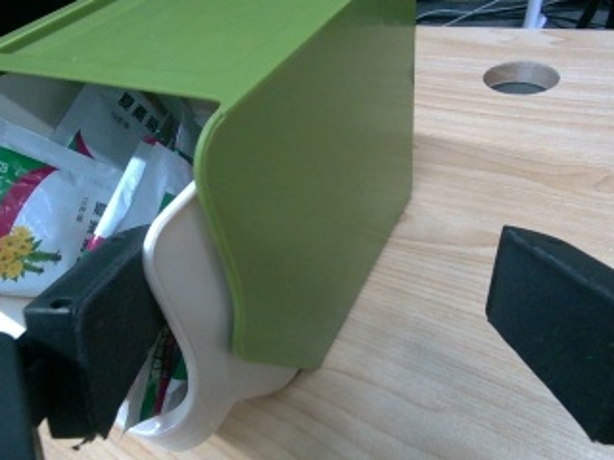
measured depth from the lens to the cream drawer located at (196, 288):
3 inches
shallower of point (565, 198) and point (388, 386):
point (388, 386)
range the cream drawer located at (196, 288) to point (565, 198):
8 inches
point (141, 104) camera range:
7 inches
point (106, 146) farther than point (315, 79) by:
2 inches
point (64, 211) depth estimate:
6 inches
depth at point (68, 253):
6 inches
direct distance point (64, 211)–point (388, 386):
6 inches
